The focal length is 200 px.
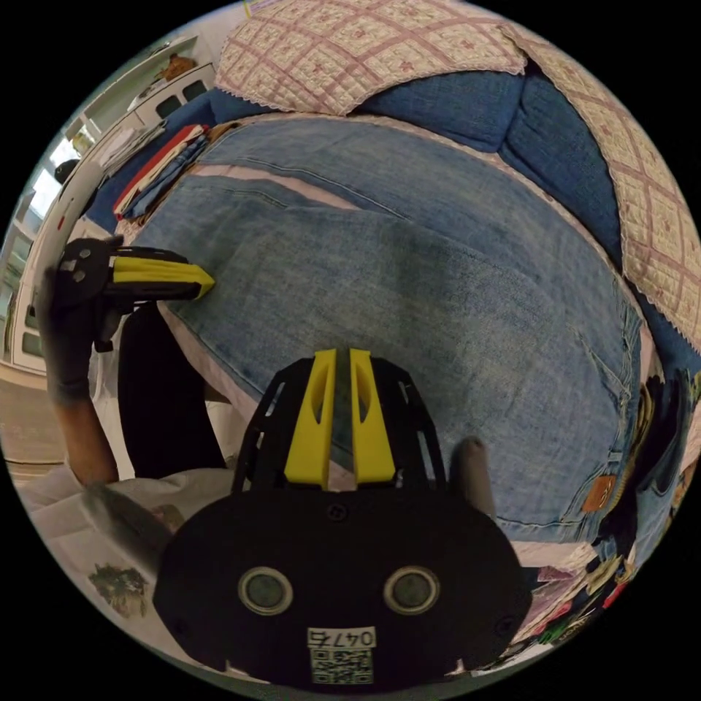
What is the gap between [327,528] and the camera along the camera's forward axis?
0.134ft

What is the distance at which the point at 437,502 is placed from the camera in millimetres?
46

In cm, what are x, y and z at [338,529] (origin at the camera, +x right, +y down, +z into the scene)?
(-0.4, 4.4, 4.1)

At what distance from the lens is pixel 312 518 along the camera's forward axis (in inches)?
1.69

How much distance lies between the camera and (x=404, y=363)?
146 mm

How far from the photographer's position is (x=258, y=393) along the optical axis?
0.515 feet

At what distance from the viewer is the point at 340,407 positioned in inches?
5.88

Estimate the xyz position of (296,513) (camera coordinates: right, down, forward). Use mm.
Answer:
(-15, 42, 44)

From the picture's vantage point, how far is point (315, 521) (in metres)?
0.04

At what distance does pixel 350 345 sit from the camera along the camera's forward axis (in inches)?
6.07

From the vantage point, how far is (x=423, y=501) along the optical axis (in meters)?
0.05
